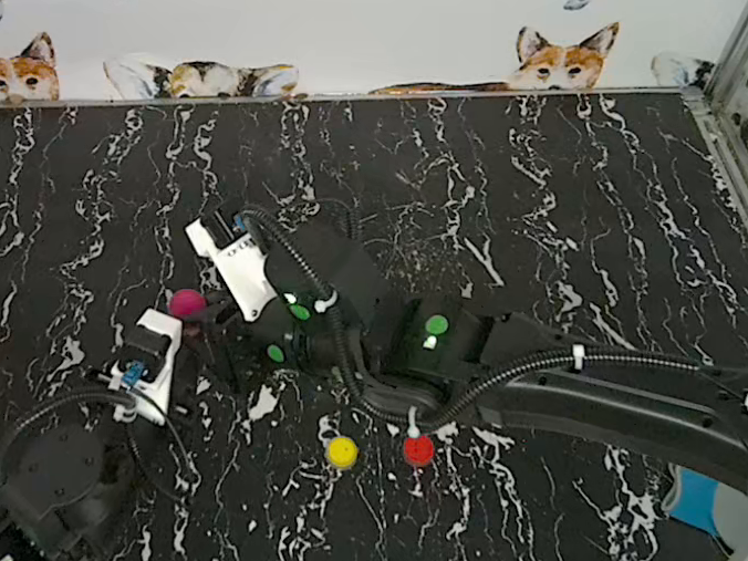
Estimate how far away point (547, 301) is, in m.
1.023
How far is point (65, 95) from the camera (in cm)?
128.1
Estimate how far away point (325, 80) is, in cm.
128.1
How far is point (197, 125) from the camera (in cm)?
121.1
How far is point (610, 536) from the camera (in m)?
0.842
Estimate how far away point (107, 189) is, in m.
1.139
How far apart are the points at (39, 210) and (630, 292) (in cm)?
77.5
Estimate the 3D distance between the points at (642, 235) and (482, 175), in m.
0.220
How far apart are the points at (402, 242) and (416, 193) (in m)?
0.088
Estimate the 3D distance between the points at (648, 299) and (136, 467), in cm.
68.5
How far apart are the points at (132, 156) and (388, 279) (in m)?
0.411
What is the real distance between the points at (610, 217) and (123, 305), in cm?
64.6
